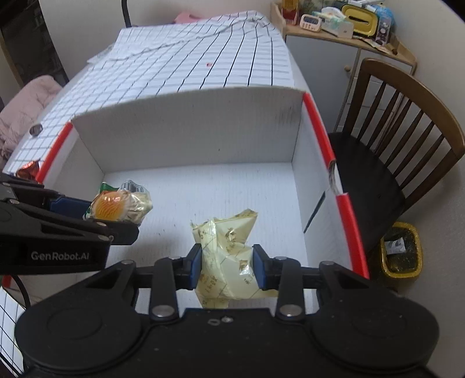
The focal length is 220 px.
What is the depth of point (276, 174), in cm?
26.6
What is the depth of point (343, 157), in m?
0.672
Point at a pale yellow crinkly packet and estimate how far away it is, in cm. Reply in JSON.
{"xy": [226, 276], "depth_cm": 12.3}
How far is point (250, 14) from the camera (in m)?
0.609
